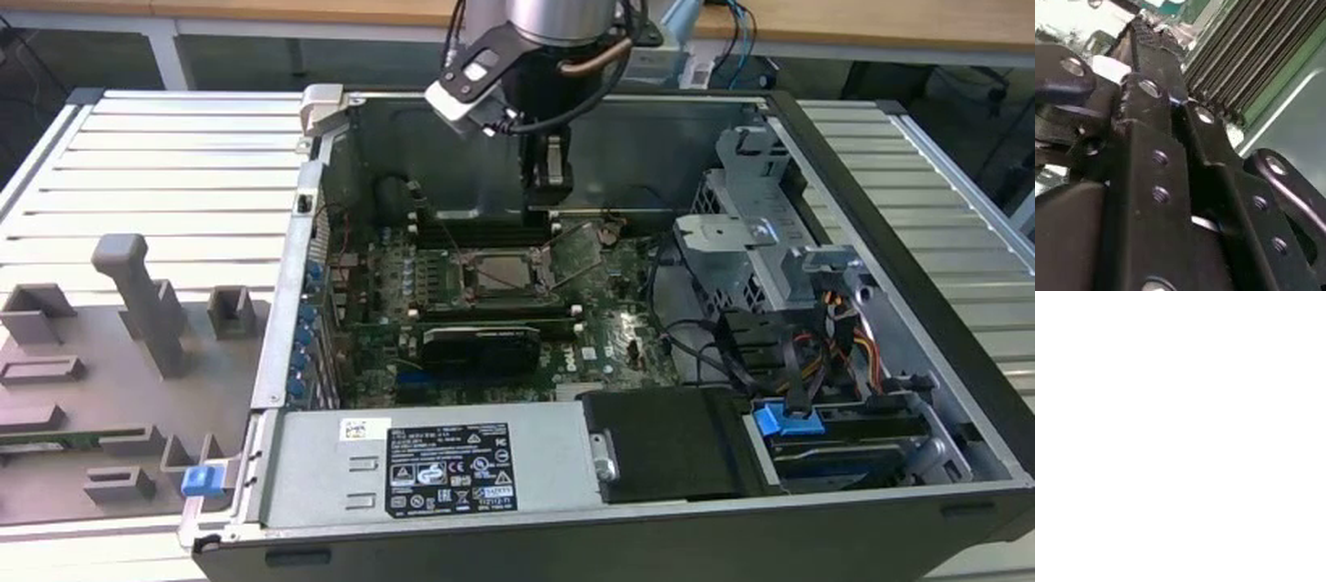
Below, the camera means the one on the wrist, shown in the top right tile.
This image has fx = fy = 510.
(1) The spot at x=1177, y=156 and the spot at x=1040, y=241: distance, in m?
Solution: 0.03 m
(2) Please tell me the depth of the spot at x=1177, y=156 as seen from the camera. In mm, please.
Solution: 98 mm
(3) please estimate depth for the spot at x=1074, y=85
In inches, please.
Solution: 4 in
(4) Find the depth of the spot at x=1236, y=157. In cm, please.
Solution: 12 cm
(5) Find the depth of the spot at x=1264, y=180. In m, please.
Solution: 0.12 m
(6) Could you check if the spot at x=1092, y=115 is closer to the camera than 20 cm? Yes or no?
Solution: yes
